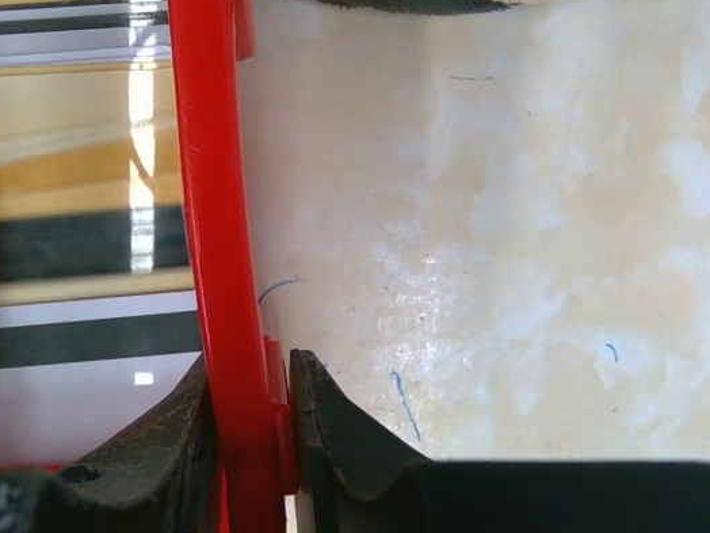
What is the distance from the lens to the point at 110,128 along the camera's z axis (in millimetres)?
147

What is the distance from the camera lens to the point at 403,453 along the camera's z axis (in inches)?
3.32

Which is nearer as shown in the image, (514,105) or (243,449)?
(243,449)

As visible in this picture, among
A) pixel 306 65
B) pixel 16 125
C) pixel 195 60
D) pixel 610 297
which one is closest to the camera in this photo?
pixel 195 60

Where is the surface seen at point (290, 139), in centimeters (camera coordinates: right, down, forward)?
(-1.9, -3.7, 17.1)

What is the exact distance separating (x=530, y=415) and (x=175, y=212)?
0.415 feet

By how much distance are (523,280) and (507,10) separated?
0.079 meters

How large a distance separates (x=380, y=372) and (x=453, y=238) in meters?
0.047

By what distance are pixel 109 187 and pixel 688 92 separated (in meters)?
0.169

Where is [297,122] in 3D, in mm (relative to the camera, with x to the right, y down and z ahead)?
(-17, -42, 171)

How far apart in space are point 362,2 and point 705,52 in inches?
4.03

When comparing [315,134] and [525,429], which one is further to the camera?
[525,429]

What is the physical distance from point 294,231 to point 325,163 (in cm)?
2.2

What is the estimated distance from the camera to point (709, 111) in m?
0.187

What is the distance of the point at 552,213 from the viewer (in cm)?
18.5

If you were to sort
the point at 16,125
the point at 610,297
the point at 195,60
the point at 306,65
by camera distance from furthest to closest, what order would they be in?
the point at 610,297 > the point at 306,65 > the point at 16,125 > the point at 195,60

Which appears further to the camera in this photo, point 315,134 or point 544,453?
point 544,453

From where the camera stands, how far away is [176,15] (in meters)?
0.094

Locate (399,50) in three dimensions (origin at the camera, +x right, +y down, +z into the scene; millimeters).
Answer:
(12, -62, 172)

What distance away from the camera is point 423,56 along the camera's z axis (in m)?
0.173

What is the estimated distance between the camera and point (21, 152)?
0.472 feet

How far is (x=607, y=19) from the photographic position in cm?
17.9

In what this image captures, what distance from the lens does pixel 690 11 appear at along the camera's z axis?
0.182 metres
